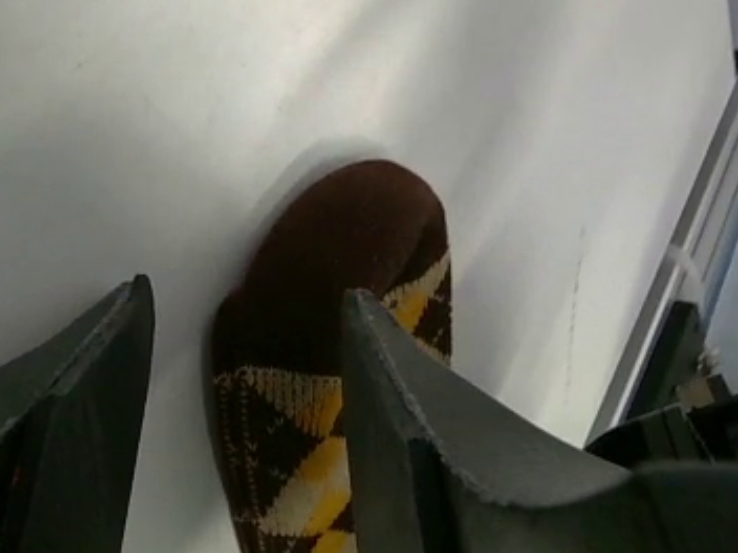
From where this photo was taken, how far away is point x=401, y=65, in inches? 8.3 inches
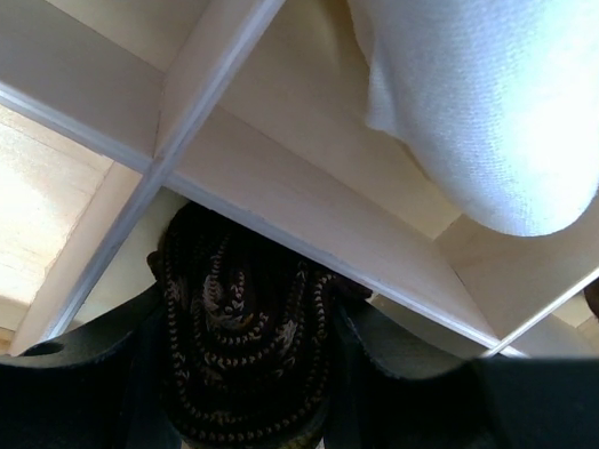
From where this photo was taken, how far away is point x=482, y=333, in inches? 5.1 inches
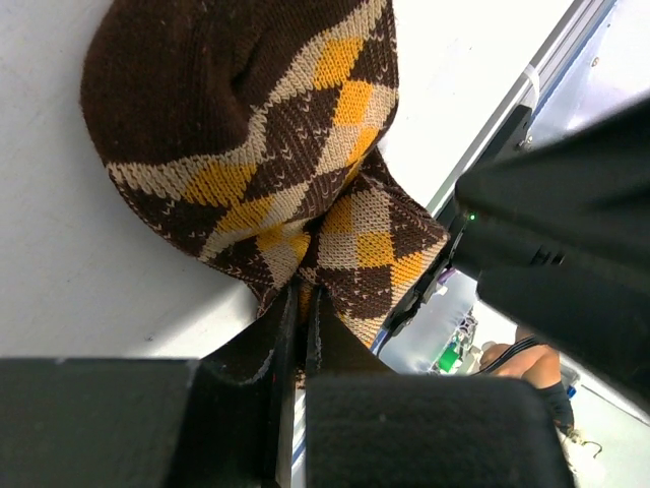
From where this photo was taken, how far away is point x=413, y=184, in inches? 8.9 inches
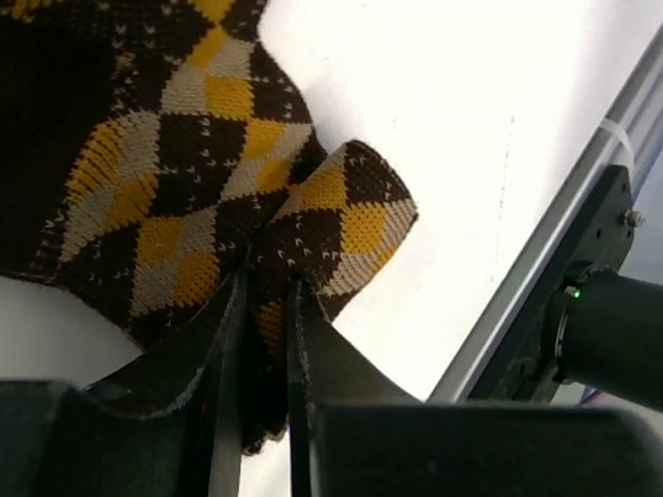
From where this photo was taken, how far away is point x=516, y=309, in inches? 12.0 inches
